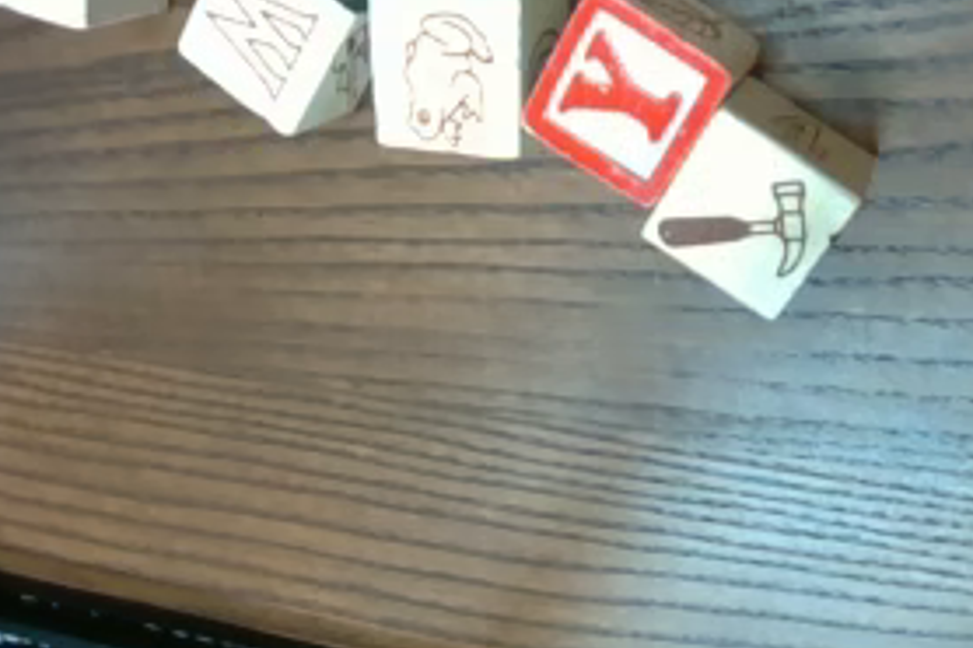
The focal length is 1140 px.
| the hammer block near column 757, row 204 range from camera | 204 millimeters |
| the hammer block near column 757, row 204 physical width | 30 millimeters |
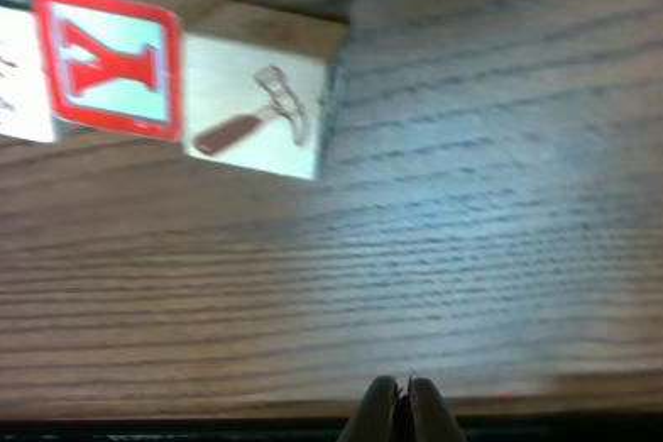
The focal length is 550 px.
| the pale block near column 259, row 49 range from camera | 113 millimeters |
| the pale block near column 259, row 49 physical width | 31 millimeters |
